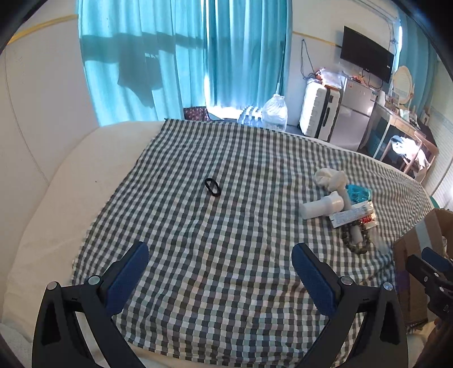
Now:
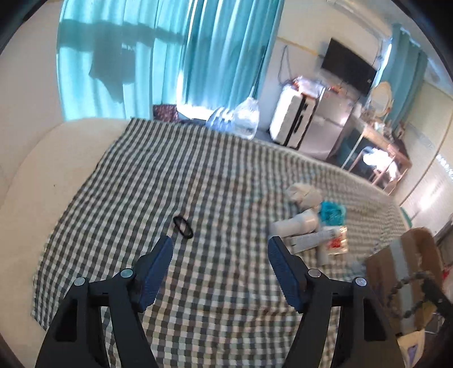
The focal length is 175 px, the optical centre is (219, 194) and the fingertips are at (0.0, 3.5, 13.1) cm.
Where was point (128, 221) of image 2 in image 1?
[168, 207]
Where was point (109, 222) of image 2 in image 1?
[151, 208]
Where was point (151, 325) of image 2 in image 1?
[186, 297]
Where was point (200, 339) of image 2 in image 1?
[231, 312]
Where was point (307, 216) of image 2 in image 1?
[334, 198]
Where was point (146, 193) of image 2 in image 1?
[184, 183]
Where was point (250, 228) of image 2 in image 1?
[280, 209]
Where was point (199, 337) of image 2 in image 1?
[230, 310]
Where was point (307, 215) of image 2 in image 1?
[333, 197]
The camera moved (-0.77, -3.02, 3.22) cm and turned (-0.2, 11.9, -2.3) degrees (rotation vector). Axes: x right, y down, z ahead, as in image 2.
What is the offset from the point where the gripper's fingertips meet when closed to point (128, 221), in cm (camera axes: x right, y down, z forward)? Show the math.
Same point in image 1: (168, 207)
Lens distortion: too large to triangulate
Depth ≈ 28.5 cm
Right of the camera ≈ -16.5 cm
Down from the camera ≈ 4.9 cm
Offset = (right, down, depth) - fingertips = (-16.5, 4.9, 28.5) - (0.0, 3.5, 13.1) = (-16.5, 1.4, 15.4) cm
Between the fingers? no
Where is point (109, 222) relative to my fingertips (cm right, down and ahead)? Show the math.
Same point in image 1: (151, 208)
Lens distortion: too large to triangulate
Depth ≈ 27.3 cm
Right of the camera ≈ -20.3 cm
Down from the camera ≈ 5.1 cm
Offset = (right, down, depth) - fingertips = (-20.3, 5.1, 27.3) - (0.0, 3.5, 13.1) = (-20.3, 1.6, 14.2) cm
Between the fingers? no
